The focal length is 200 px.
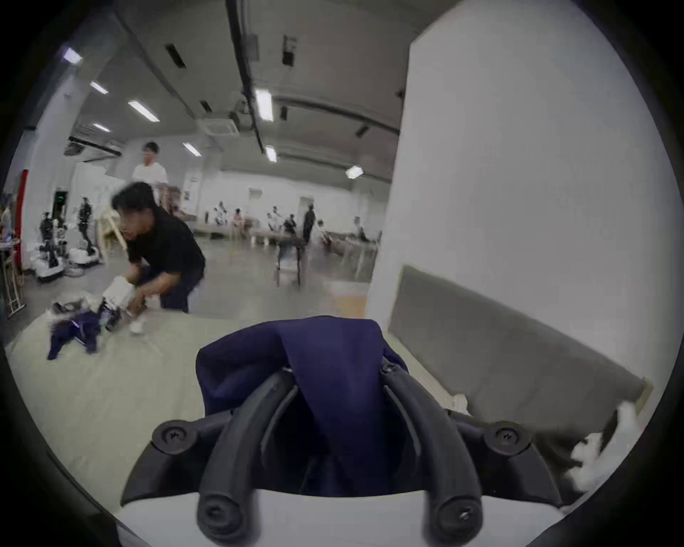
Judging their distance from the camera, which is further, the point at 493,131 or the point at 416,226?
the point at 416,226

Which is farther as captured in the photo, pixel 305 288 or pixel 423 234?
pixel 305 288

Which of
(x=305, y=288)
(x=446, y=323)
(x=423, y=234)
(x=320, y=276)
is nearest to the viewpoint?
(x=446, y=323)

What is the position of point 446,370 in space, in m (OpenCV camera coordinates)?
(0.392, 0.364, 0.641)

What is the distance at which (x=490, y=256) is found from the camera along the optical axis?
0.61m

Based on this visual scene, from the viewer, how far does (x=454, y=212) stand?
0.81 meters

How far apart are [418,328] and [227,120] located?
5.79 metres

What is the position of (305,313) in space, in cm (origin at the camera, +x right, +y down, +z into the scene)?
(-42.4, 45.3, 227.5)

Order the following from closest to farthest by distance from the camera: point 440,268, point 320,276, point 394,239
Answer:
1. point 440,268
2. point 394,239
3. point 320,276

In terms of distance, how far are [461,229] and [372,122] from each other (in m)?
4.71

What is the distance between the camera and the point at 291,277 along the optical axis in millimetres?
3050

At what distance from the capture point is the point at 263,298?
249.5 centimetres

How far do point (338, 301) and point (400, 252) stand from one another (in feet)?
5.57

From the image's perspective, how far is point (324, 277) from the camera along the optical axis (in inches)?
159.01

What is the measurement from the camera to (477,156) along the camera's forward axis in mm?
655

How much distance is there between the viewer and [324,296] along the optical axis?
2.93 meters

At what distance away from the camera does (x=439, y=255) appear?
0.88 m

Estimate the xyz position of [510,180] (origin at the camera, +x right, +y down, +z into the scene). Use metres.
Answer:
(0.607, -0.338, 0.513)

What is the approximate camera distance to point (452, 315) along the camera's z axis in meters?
0.67

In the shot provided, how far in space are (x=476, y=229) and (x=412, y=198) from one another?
0.56 metres

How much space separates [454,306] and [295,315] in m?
1.80

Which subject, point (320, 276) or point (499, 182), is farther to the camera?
point (320, 276)

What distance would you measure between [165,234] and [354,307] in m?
2.23
